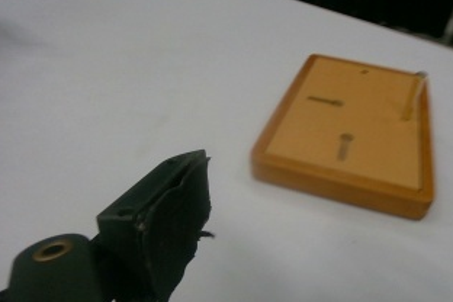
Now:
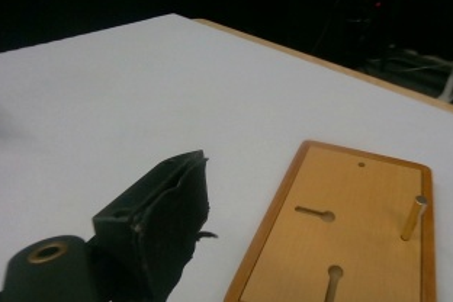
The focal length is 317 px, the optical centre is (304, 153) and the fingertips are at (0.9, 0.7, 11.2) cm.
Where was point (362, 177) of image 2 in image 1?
[365, 80]
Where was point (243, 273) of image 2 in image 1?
[265, 136]
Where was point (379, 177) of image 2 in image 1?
[381, 80]
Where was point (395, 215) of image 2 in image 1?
[395, 104]
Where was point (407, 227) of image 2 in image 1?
[406, 111]
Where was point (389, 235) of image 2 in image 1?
[391, 117]
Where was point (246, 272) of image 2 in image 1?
[268, 136]
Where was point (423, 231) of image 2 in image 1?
[421, 114]
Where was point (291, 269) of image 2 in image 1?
[307, 135]
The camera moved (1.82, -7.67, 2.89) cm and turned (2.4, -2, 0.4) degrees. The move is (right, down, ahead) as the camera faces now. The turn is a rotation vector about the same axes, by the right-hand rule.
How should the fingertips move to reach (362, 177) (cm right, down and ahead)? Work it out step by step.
In image 1: (365, 80)
Lens distortion: small
With the camera's turn undone = (365, 80) rotated by (-2.4, 2, -0.4) degrees = (376, 93)
Shift in y = 93 - 177 = -84 px
Pixels from centre = 93 - 153 = -60 px
Depth = (focal length * move down - pixels from centre * move ahead) / shift = (317 * (-7.67) - (-60) * 2.89) / (-84) = (-2431.39 - (-173.4)) / (-84) = -2257.99 / (-84) = 26.9 cm
Right of the camera = (x - centre x) * depth / focal length = (362 - 304) * 26.9 / 317 = 4.9 cm
Down from the camera = (y - centre y) * depth / focal length = (177 - 153) * 26.9 / 317 = 2.0 cm
Offset = (right, down, depth) - fingertips = (4.9, 2.0, 26.9) - (0.9, 0.7, 11.2) = (4.0, 1.3, 15.7) cm
Between the fingers? no
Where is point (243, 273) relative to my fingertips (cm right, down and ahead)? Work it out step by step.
In image 1: (265, 136)
Lens distortion: small
With the camera's turn undone = (265, 136) rotated by (-2.4, 2, -0.4) degrees = (276, 150)
Shift in y = 150 - 273 = -123 px
Pixels from centre = 150 - 153 = -3 px
Depth = (focal length * move down - pixels from centre * move ahead) / shift = (317 * (-7.67) - (-3) * 2.89) / (-123) = (-2431.39 - (-8.67)) / (-123) = -2422.72 / (-123) = 19.7 cm
Right of the camera = (x - centre x) * depth / focal length = (243 - 304) * 19.7 / 317 = -3.8 cm
Down from the camera = (y - centre y) * depth / focal length = (273 - 153) * 19.7 / 317 = 7.5 cm
Offset = (right, down, depth) - fingertips = (-3.8, 7.5, 19.7) - (0.9, 0.7, 11.2) = (-4.7, 6.8, 8.5) cm
Between the fingers? no
